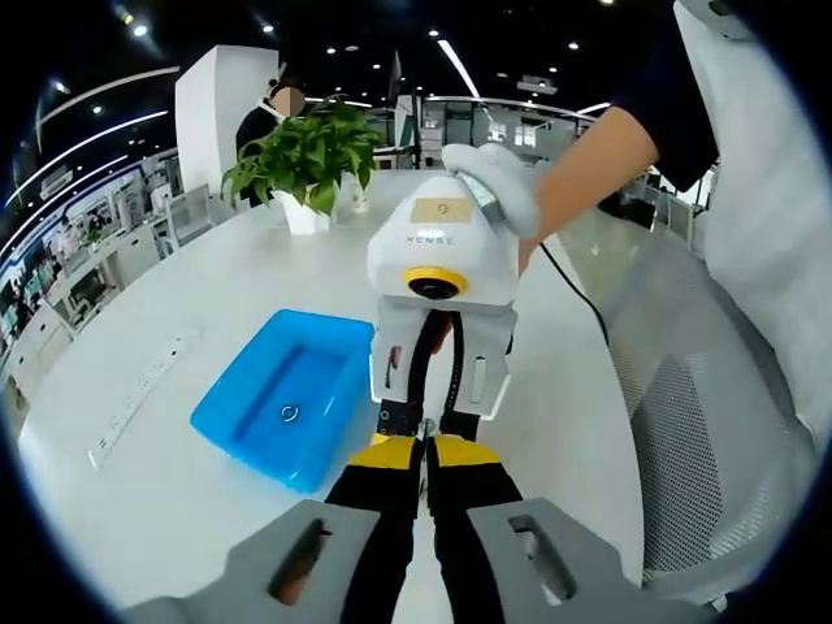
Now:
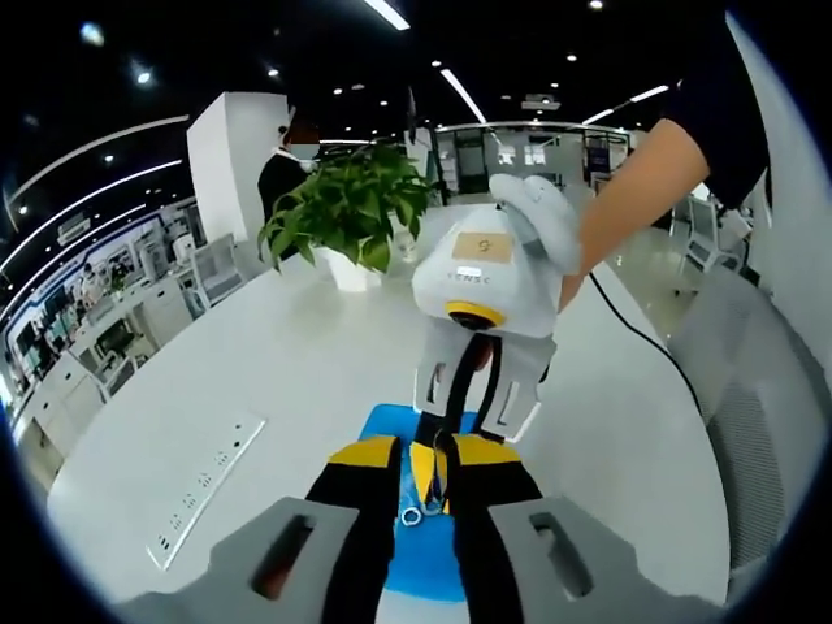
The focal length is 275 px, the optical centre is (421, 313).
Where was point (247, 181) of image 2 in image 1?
[227, 133]
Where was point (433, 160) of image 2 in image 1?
[411, 125]
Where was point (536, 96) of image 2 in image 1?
[533, 78]
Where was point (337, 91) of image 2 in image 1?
[330, 51]
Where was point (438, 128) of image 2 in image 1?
[430, 96]
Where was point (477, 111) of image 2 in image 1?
[471, 85]
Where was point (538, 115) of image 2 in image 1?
[533, 97]
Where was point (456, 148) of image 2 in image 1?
[446, 119]
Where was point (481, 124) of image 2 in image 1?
[474, 98]
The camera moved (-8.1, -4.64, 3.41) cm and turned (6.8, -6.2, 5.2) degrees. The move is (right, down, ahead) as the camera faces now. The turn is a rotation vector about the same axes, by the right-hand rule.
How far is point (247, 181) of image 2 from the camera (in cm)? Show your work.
In image 1: (227, 133)
Lens distortion: too large to triangulate
Depth: about 225.2 cm
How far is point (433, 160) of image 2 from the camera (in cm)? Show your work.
In image 1: (411, 125)
Lens distortion: too large to triangulate
Depth: about 165.0 cm
